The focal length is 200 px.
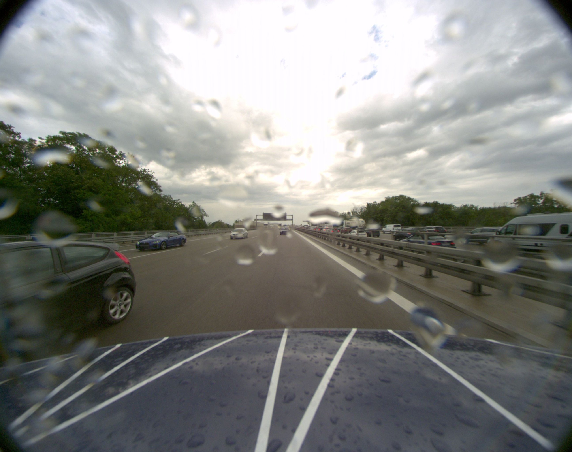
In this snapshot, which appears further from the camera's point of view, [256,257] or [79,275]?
[256,257]

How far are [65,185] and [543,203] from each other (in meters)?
84.3

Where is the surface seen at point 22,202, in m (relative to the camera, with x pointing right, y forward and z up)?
(-28.60, 21.71, 2.78)

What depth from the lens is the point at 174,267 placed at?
8.86m

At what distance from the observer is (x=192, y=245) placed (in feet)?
65.8

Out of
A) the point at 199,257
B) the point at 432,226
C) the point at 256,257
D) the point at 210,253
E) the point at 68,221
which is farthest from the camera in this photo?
the point at 432,226

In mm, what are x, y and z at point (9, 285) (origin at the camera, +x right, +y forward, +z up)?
(-3930, 2845, -809)

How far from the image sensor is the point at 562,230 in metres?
9.77

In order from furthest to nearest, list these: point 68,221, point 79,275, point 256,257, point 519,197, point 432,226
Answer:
point 432,226, point 519,197, point 68,221, point 256,257, point 79,275

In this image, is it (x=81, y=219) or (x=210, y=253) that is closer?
(x=210, y=253)

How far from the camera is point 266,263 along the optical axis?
9004mm

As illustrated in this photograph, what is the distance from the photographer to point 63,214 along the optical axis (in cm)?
2793

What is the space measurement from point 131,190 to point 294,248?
3119 cm

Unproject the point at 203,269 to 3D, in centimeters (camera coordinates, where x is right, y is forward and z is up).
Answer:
(-341, 821, -169)

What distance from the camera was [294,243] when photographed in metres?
18.4

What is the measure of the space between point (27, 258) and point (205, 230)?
46.6m

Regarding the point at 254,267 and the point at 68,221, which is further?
the point at 68,221

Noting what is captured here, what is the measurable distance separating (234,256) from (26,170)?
1485 inches

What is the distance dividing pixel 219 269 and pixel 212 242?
16.3 metres

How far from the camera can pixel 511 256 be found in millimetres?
12687

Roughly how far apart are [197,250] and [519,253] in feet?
67.1

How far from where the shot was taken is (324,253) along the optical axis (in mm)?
11451

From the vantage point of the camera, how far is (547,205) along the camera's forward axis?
40.0m
